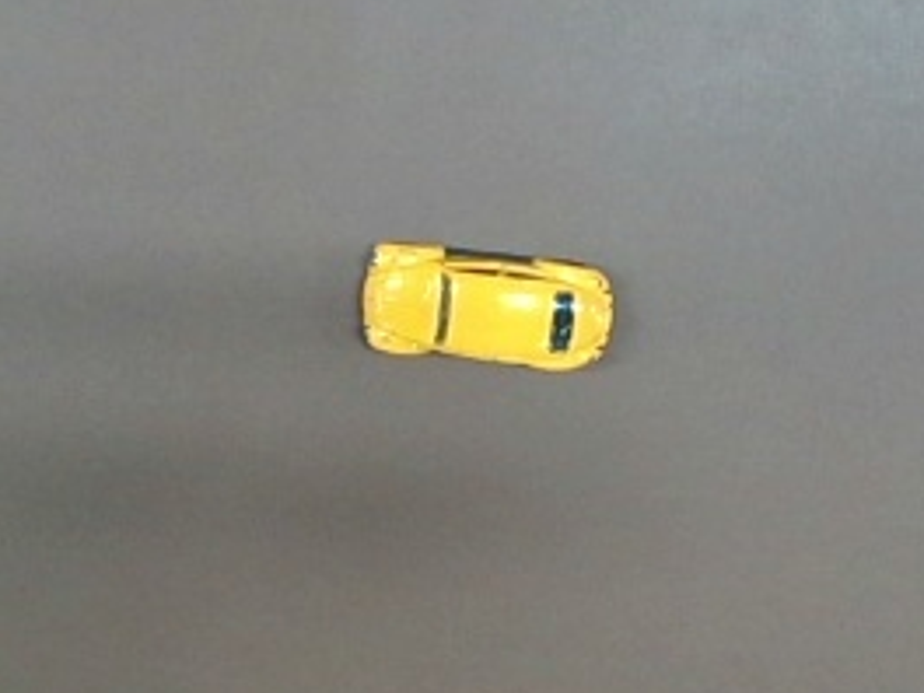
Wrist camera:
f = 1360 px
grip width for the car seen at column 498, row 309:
4.5 centimetres.
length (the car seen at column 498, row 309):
10.4 centimetres.
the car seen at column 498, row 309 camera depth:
55.2 centimetres.
